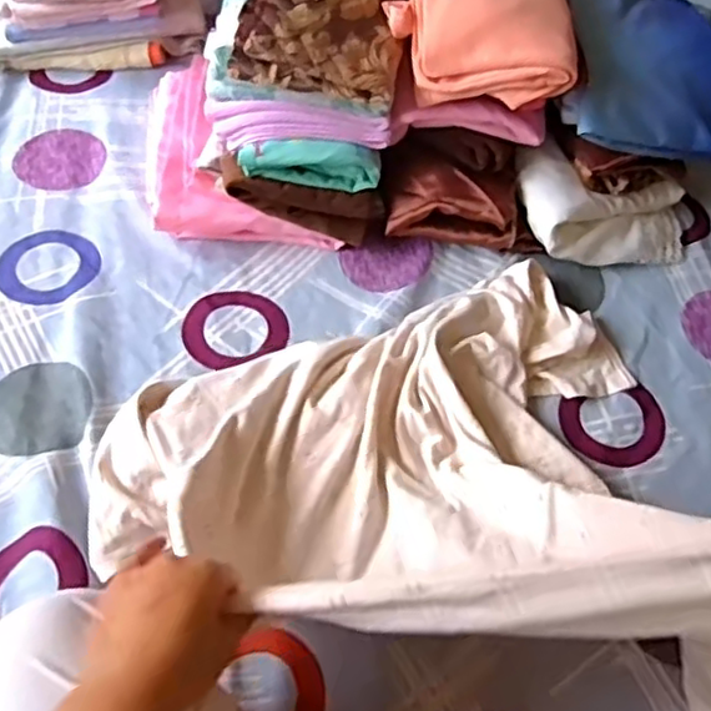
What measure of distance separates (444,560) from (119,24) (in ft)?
2.204

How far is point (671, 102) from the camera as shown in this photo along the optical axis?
689 millimetres

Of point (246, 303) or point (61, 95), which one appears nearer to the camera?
point (246, 303)

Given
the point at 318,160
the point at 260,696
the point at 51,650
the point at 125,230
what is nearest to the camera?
the point at 51,650

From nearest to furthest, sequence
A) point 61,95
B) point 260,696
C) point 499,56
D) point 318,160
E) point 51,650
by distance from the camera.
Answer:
point 51,650
point 260,696
point 499,56
point 318,160
point 61,95

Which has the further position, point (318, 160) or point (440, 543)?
point (318, 160)

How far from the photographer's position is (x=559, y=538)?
53.9 cm

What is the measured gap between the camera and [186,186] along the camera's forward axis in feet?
2.411

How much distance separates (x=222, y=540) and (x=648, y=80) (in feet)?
1.760

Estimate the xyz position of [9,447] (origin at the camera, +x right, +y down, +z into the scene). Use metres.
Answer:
(-0.273, 0.069, 0.631)

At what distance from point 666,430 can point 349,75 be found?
0.416m

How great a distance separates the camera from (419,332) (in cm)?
69.1

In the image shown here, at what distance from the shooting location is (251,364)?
672 millimetres

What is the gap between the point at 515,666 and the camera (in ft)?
1.936

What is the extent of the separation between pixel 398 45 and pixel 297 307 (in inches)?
10.10

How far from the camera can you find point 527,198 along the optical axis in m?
0.754

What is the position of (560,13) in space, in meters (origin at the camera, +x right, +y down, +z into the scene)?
(0.176, -0.293, 0.634)

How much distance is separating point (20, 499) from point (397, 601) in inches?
13.33

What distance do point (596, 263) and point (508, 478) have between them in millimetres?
277

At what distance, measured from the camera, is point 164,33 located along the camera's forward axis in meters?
0.883

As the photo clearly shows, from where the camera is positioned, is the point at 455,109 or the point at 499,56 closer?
the point at 499,56

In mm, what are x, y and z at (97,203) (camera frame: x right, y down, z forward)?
(-260, -155, 775)

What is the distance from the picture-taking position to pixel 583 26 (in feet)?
2.257
